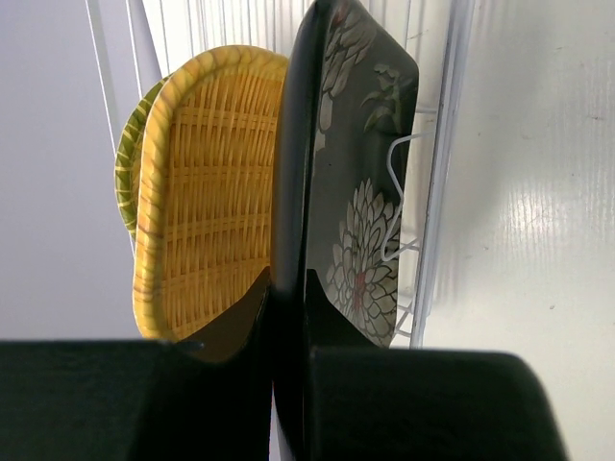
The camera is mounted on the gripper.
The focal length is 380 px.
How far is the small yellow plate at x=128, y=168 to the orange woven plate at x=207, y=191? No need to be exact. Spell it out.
Eight centimetres

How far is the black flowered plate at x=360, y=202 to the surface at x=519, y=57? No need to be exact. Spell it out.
Seventeen centimetres

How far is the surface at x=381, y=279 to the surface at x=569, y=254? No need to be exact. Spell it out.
Fifteen centimetres

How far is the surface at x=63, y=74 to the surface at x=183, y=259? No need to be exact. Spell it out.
Thirty-one centimetres

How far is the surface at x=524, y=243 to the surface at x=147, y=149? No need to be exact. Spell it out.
Twenty-six centimetres

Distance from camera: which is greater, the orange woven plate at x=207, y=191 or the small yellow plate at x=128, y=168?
The small yellow plate

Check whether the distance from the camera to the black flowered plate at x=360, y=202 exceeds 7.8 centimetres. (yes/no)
Yes

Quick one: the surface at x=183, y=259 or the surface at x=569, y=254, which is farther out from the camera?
The surface at x=569, y=254

